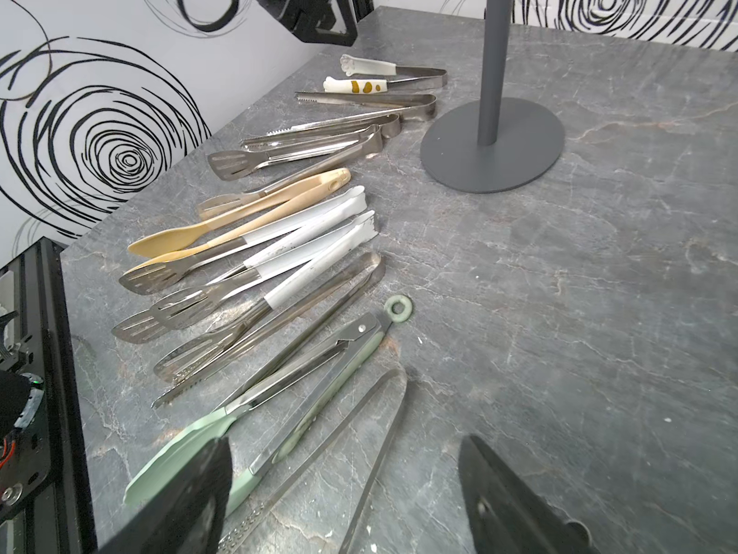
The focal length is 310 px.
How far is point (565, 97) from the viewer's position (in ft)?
1.17

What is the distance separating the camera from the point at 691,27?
1.219 ft

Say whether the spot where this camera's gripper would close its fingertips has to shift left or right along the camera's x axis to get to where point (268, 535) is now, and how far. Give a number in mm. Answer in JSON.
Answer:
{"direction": "left", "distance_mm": 63}

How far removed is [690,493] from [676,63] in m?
0.38

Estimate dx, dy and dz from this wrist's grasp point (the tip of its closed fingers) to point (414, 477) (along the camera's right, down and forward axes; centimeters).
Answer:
(3.7, 7.5, 11.6)

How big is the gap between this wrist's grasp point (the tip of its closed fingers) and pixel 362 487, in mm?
145

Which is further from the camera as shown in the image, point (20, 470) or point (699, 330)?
point (20, 470)

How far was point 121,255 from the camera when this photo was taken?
1.336 feet

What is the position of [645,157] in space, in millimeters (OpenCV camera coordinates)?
(242, -98, 295)

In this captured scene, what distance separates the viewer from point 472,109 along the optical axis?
37.7 centimetres

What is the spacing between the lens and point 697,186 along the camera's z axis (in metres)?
0.27

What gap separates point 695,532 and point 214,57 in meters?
0.74

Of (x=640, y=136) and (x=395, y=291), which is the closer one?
(x=395, y=291)

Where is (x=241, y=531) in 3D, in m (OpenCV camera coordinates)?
(-0.092, 0.168, 0.213)

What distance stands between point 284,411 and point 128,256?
0.33 m

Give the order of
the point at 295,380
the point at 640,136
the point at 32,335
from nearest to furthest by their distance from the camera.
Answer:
the point at 295,380 < the point at 640,136 < the point at 32,335

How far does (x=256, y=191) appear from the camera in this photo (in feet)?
1.19

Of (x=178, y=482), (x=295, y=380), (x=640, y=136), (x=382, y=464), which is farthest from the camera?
(x=640, y=136)

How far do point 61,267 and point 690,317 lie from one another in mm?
715

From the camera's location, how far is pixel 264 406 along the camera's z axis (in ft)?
0.83

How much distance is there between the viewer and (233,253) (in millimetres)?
352

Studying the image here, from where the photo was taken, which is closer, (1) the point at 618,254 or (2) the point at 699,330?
(2) the point at 699,330

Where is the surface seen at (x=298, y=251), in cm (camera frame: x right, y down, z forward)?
(-7.2, -2.3, 30.3)

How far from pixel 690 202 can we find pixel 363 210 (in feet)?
0.88

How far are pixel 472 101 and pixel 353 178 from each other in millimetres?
167

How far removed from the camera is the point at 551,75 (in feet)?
1.25

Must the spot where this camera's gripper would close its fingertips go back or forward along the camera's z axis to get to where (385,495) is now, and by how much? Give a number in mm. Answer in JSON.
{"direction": "forward", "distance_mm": 113}
